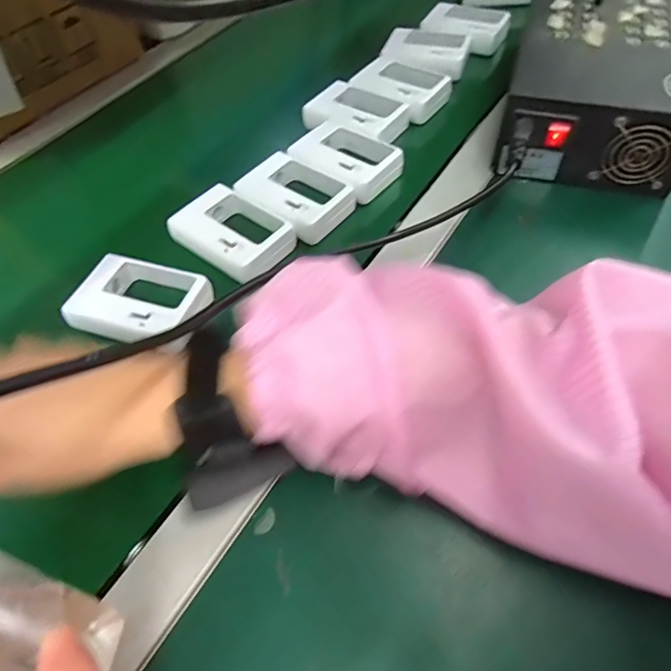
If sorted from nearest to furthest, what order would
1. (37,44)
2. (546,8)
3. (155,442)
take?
(155,442)
(546,8)
(37,44)

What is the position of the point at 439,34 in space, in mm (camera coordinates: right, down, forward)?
(120, -348, 550)

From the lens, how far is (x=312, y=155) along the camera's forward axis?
444mm

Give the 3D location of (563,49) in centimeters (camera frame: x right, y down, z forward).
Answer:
(20.4, -25.6, 42.5)

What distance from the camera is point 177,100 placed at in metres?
0.726

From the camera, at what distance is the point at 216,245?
15.25 inches

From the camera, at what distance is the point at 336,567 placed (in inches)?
10.80

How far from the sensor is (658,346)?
206 mm

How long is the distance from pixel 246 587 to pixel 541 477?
16.9 cm

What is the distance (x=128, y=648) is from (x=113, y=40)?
64.0cm

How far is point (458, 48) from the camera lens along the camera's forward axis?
0.535 metres

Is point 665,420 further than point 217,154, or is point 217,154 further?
point 217,154

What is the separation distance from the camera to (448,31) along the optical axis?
56.5 centimetres

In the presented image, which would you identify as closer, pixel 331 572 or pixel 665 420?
pixel 665 420

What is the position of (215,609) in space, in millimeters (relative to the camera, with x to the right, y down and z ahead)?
(-65, 149, 258)

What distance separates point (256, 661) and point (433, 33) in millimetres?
627

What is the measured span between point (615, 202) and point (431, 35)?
29.5 centimetres

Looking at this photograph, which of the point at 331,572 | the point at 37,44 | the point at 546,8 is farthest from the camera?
the point at 37,44

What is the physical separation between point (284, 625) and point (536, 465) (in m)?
0.158

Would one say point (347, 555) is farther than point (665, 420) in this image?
Yes

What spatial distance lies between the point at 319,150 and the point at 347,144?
0.049 m

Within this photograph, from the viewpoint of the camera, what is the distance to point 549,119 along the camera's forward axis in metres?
0.392

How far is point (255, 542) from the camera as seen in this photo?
0.902 ft
